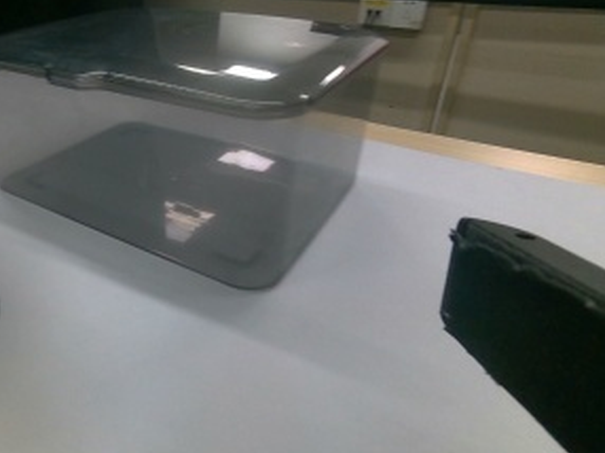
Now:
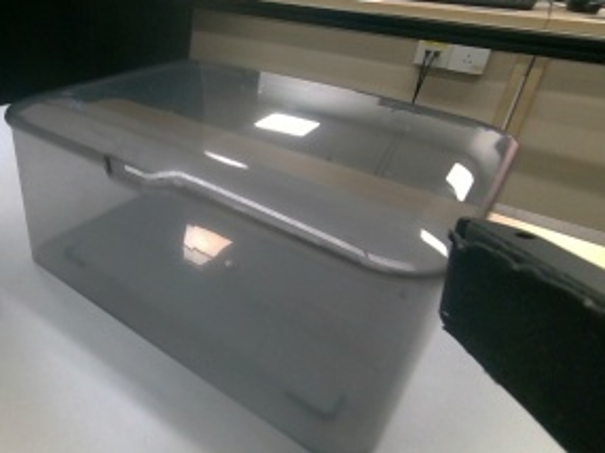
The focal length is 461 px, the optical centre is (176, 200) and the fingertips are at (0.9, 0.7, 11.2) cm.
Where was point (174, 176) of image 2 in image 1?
[101, 74]
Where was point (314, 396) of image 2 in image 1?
[236, 252]
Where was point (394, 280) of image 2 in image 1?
[267, 116]
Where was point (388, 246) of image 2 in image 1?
[266, 95]
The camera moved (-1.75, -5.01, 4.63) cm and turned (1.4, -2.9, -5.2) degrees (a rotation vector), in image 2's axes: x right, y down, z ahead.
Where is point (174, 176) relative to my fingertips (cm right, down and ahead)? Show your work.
Same point in image 1: (101, 74)
Lens distortion: small
Without the rotation = (101, 74) rotated by (-1.4, 2.9, 5.2) degrees = (136, 82)
Parallax in y = 82 − 176 = -94 px
Pixels from centre = 82 − 200 = -118 px
Depth = (focal length × move down − pixels from centre × move ahead) ÷ parallax = (461 × (-5.01) − (-118) × 4.63) ÷ (-94) = (-2309.61 − (-546.34)) ÷ (-94) = -1763.27 ÷ (-94) = 18.8 cm
Right of the camera = (x − centre x) × depth ÷ focal length = (174 − 176) × 18.8 ÷ 461 = -0.1 cm
Down from the camera = (y − centre y) × depth ÷ focal length = (176 − 200) × 18.8 ÷ 461 = -1.0 cm
From the fingertips = (right, down, depth) − fingertips = (-0.1, -1.0, 18.8) − (0.9, 0.7, 11.2) = (-1.0, -1.7, 7.6) cm
Between the fingers? no
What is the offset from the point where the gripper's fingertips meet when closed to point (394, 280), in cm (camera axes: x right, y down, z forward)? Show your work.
Same point in image 1: (267, 116)
Lens distortion: small
Without the rotation = (267, 116) rotated by (-1.4, 2.9, 5.2) degrees = (298, 136)
Parallax in y = 136 − 280 = -144 px
Pixels from centre = 136 − 200 = -64 px
Depth = (focal length × move down − pixels from centre × move ahead) ÷ parallax = (461 × (-5.01) − (-64) × 4.63) ÷ (-144) = (-2309.61 − (-296.32)) ÷ (-144) = -2013.29 ÷ (-144) = 14.0 cm
Right of the camera = (x − centre x) × depth ÷ focal length = (394 − 176) × 14.0 ÷ 461 = 6.6 cm
Down from the camera = (y − centre y) × depth ÷ focal length = (280 − 200) × 14.0 ÷ 461 = 2.4 cm
From the fingertips = (right, down, depth) − fingertips = (6.6, 2.4, 14.0) − (0.9, 0.7, 11.2) = (5.7, 1.7, 2.8) cm
Between the fingers? no
